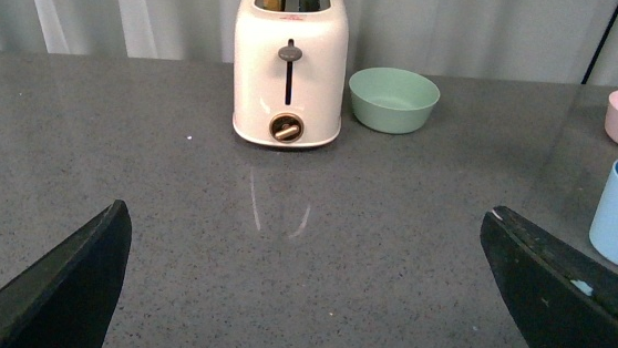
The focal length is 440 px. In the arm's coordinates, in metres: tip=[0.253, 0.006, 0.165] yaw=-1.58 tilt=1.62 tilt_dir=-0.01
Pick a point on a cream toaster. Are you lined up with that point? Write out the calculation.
Cream toaster: at (289, 50)
Spot straight below the gripper: below the picture
Offset right in the picture ~ 0.021 m
Offset up in the picture ~ 0.355 m
Picture right, in the arm's axes = (cos(yaw), sin(yaw)) = (cos(-1.58), sin(-1.58)) = (-0.009, -1.000)
Picture up, in the arm's axes = (-sin(yaw), cos(yaw)) = (1.000, -0.009)
Move = offset right * picture right + offset up * picture up = 0.021 * (-0.009, -1.000) + 0.355 * (1.000, -0.009) = (0.355, -0.024) m
Goal = tip + move = (0.253, 0.006) + (0.355, -0.024) = (0.608, -0.018) m
Distance to move = sqrt(0.355**2 + (-0.024)**2) = 0.356 m
Lined up (within 0.02 m)? 0.356 >= 0.02, so no
